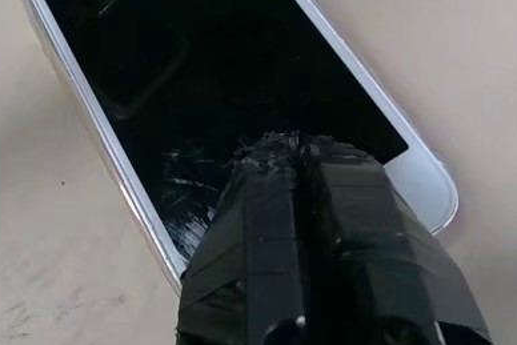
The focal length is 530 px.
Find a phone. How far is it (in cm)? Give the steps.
Location: (195, 49)
Opposite edges: (103, 151), (323, 15)
Apparent size = sqrt((323 - 103)^2 + (151 - 15)^2) = 259 px
Actual size ≈ 6.0 cm
Depth = focal length * actual size / apparent size = 530 * 6.0 / 259 = 12.3 cm
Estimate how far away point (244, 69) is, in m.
0.120
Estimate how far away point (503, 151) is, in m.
0.110
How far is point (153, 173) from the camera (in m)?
0.115
